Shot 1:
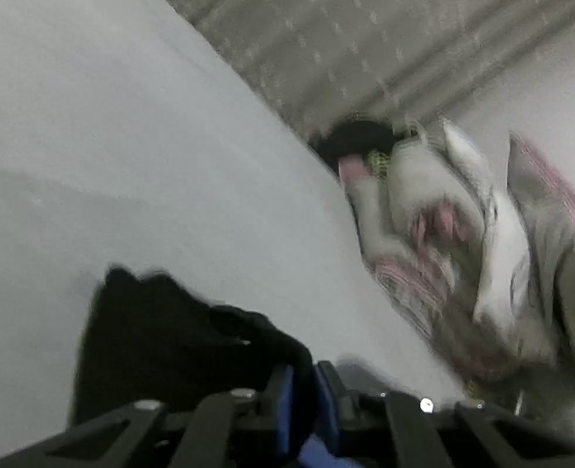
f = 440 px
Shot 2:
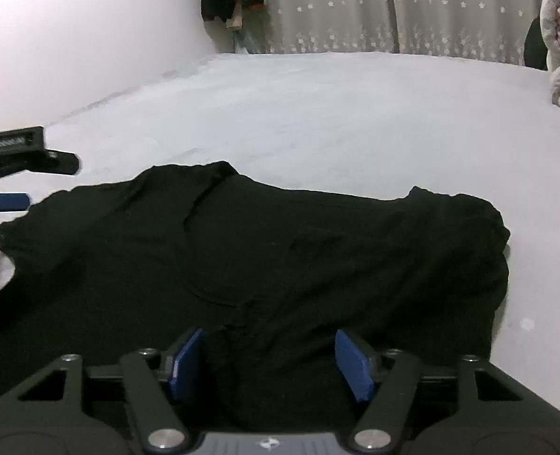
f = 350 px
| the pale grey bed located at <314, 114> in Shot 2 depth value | 48.2 cm. |
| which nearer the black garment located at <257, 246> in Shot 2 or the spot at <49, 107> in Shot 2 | The black garment located at <257, 246> in Shot 2. |
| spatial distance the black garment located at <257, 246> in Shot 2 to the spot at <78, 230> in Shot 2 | 18.4 cm. |
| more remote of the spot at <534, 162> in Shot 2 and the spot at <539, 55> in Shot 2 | The spot at <539, 55> in Shot 2. |
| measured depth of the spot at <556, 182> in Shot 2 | 25.0 cm. |
